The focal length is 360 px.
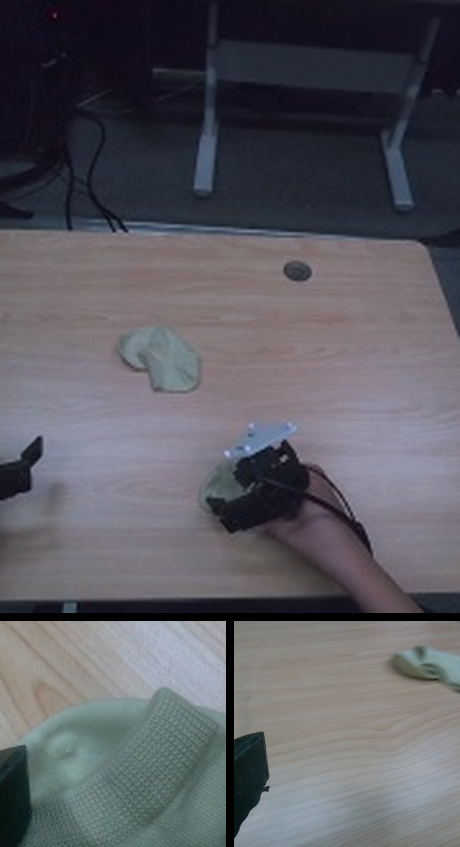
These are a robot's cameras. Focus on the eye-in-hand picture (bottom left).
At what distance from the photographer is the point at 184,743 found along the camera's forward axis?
88 millimetres

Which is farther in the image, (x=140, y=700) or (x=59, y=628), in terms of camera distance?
(x=59, y=628)

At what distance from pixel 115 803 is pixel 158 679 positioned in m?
0.051

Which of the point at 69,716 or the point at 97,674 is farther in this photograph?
the point at 97,674

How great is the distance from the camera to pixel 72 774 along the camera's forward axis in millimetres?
96

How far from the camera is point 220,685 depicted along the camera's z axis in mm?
119

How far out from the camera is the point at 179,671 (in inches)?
4.79

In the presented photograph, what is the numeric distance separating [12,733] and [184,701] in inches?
2.30

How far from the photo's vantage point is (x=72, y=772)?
96 mm

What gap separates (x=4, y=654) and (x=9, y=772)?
0.208ft

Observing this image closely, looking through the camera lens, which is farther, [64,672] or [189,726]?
[64,672]

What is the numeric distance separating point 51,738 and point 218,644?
6.8cm

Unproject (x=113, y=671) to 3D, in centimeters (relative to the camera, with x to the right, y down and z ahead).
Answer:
(0.0, -2.1, 12.3)

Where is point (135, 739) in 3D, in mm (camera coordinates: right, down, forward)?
(6, 2, 88)

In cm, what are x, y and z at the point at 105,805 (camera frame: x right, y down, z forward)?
(-0.2, 1.8, 8.8)

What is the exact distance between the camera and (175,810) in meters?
0.089

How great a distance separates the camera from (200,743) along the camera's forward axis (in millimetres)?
89

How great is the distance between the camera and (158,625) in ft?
0.424

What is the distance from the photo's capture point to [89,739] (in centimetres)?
9.8

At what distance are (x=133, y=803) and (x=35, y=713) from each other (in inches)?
1.95
